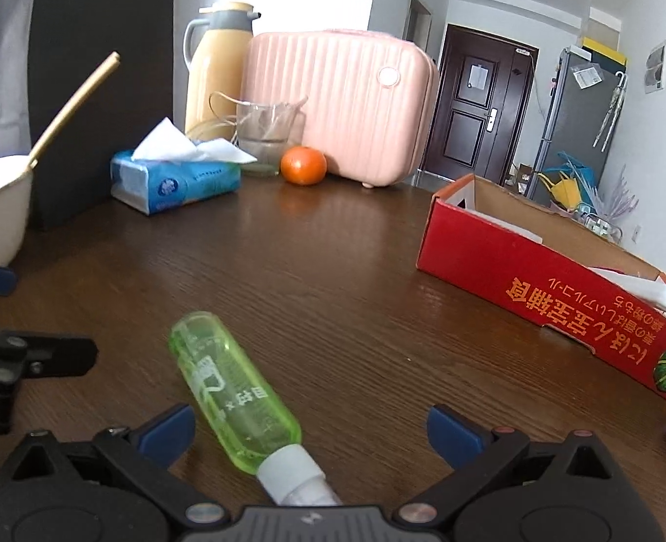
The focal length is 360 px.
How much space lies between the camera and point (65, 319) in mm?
195

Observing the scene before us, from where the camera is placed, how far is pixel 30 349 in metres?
0.10

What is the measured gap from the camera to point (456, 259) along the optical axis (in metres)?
0.31

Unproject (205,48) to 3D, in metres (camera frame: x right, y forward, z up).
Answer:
(-0.227, 0.561, 0.428)

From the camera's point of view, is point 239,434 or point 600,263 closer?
point 239,434

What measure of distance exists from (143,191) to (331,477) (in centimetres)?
32.9

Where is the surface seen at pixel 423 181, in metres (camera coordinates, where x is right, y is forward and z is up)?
(1.082, 4.194, 1.097)

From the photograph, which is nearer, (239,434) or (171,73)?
(239,434)

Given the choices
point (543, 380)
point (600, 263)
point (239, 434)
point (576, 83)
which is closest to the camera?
point (239, 434)

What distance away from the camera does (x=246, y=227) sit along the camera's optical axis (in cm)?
35.4

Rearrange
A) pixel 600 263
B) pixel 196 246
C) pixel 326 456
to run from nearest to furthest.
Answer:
pixel 326 456 < pixel 196 246 < pixel 600 263

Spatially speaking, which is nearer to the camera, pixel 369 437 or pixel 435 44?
pixel 369 437

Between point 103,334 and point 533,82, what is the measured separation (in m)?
4.88

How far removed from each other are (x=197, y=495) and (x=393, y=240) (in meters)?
0.35

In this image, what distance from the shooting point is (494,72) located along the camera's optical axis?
3.72m

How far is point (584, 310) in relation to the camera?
10.06 inches

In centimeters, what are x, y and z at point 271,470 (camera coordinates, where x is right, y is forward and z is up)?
(-2.2, 11.6, -7.2)

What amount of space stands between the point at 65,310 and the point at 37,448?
0.618ft

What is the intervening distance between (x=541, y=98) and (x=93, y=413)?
482.3 cm

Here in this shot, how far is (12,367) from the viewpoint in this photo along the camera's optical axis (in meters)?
0.08

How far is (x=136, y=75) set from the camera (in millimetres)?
368

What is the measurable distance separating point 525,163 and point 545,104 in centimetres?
83.4

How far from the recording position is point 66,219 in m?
0.32
